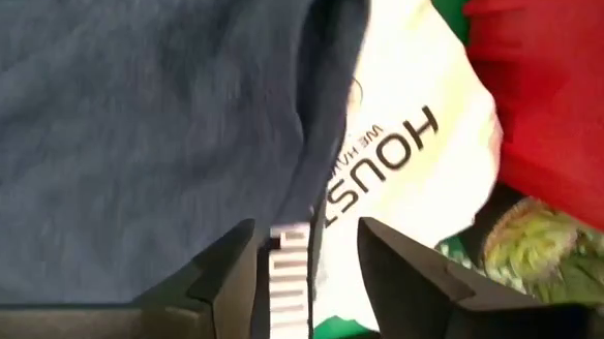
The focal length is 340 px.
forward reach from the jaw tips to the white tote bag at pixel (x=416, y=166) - 16.9 cm
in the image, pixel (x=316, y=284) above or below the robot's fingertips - below
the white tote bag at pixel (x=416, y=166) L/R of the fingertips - right
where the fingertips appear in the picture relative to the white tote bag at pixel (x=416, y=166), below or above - below
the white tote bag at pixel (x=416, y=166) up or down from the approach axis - down
